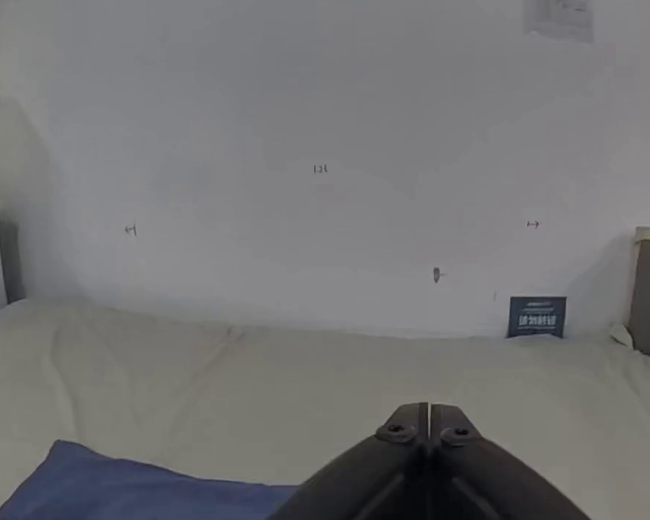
Estimate how far from the lens the surface at (349, 79) is. Report lengths in millimeters.
1099 mm.
Estimate how far from the lens the surface at (414, 293) is. Report lengths in millimeters.
1172 mm.
Estimate how far from the lens the surface at (470, 66) is. Report lengths in millimeters.
1025 mm.
Estimate how far from the lens the surface at (426, 219) is. Report lengths in millimeters.
1128 mm.
